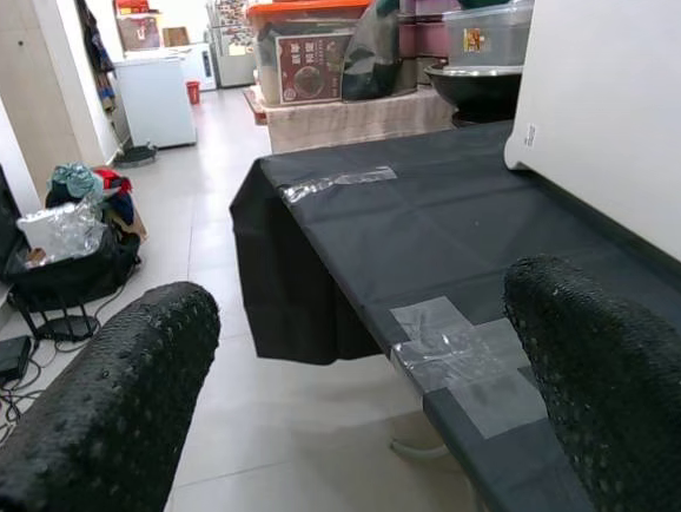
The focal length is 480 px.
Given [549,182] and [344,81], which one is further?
[344,81]

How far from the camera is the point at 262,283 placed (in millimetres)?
956

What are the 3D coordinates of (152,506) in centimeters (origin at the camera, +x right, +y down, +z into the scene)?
(-2.8, 3.7, 7.1)

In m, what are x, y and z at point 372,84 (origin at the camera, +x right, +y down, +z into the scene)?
(0.093, -0.494, 1.379)

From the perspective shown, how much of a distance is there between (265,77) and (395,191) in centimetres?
84.1

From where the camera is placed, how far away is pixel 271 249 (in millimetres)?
897

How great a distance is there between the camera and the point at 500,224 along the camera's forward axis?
556 millimetres

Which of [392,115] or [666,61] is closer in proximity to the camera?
[666,61]

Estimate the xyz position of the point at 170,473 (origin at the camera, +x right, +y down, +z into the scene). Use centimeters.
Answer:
(-2.8, 3.5, 7.7)

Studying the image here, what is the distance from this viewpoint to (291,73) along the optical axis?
134.2cm

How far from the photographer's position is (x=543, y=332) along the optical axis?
8.8 centimetres

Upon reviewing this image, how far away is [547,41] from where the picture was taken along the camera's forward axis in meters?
0.599

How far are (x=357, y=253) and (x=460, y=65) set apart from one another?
3.008 ft

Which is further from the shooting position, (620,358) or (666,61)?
(666,61)

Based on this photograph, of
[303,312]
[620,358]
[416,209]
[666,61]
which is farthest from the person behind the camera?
[303,312]

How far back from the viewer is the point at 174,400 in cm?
7.7

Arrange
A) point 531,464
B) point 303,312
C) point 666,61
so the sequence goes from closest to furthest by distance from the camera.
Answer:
point 531,464 < point 666,61 < point 303,312

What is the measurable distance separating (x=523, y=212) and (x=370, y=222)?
0.607 feet

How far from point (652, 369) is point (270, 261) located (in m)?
0.867

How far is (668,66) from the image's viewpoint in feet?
1.373

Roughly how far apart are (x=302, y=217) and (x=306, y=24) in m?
0.885

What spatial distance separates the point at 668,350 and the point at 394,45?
144.6 centimetres

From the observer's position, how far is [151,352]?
72 millimetres
